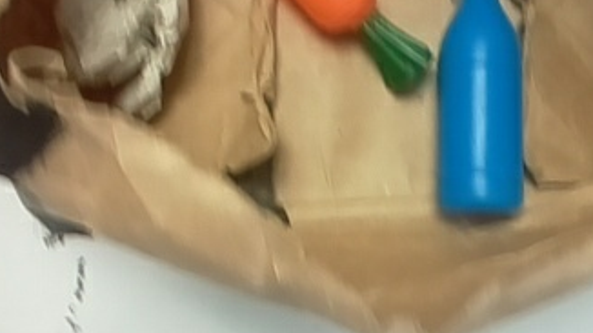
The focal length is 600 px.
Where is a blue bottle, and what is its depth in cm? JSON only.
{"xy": [482, 79], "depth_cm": 22.4}
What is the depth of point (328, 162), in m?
0.244
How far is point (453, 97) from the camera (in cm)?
22.7
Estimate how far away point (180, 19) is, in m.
0.221
